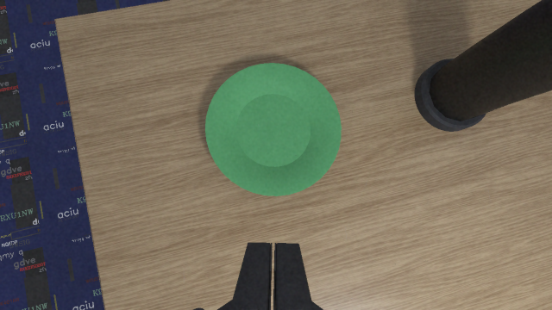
1. Seen from the camera, which is farther off, the surface at (30, 130) or the plate at (272, 129)? Reply in plain English.
That's the surface at (30, 130).
2. which one closer to camera, the surface at (90, 272) or the surface at (366, 38)? Reply in plain English.
The surface at (366, 38), it seems.
3. Tell me the distance from the camera to the surface at (24, 137). Reply in plain English.
It's about 1106 mm away.
4. what's the real distance the plate at (272, 129) to the surface at (90, 272)
Reply in plain English.
Best guess: 949 mm.
5. Can you tell how far the surface at (358, 285) is from the camera? Reply in plain English.
About 394 mm.
6. In this picture, how far from the camera is the surface at (443, 248)? Reply in plain English.
About 411 mm.
